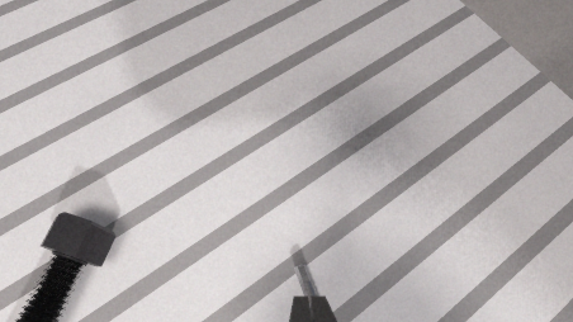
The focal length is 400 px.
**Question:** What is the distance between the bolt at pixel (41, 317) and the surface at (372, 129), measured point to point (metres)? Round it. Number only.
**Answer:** 0.22

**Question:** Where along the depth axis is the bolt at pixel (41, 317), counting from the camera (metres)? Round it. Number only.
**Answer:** 0.19

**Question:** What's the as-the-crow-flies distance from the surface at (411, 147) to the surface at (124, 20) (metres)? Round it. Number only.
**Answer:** 0.23

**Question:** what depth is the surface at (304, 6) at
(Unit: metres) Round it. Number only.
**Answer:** 0.32

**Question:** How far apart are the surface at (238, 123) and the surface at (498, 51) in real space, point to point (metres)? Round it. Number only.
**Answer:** 0.21

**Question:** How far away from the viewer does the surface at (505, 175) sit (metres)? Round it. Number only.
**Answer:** 0.27

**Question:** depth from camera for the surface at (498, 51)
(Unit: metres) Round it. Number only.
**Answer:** 0.32

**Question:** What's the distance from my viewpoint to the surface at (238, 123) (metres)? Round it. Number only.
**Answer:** 0.27

